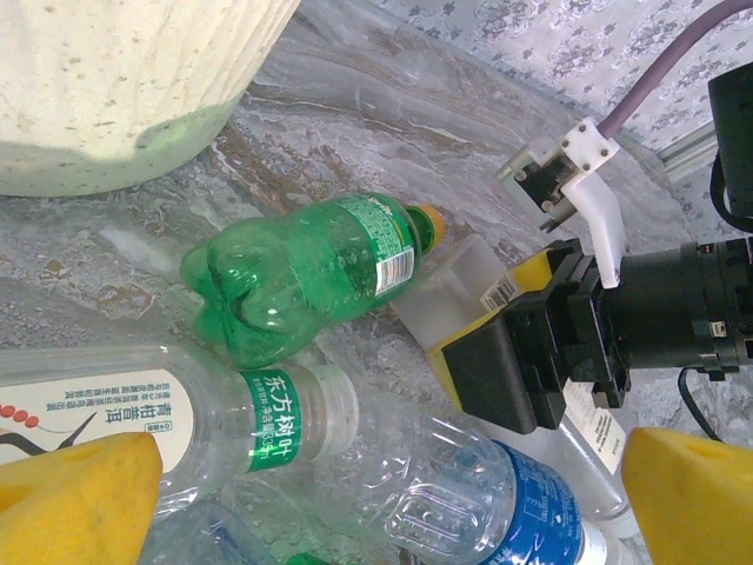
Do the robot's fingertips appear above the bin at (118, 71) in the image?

no

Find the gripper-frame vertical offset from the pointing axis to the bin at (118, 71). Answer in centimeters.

7.0 up

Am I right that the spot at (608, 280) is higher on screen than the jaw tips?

yes

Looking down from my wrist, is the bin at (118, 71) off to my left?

yes

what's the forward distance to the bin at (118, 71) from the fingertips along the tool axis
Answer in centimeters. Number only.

8.9

